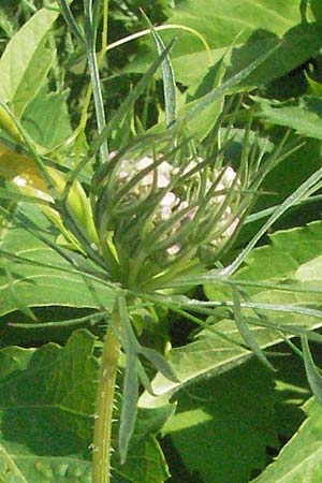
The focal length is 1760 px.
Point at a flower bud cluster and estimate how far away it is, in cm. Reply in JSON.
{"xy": [181, 202], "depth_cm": 37.1}
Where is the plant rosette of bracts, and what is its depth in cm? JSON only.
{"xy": [163, 215], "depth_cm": 36.7}
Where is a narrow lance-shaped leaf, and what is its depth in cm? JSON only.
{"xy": [127, 381], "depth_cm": 33.7}
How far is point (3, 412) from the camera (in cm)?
47.3
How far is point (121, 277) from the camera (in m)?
0.370
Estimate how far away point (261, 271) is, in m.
0.500
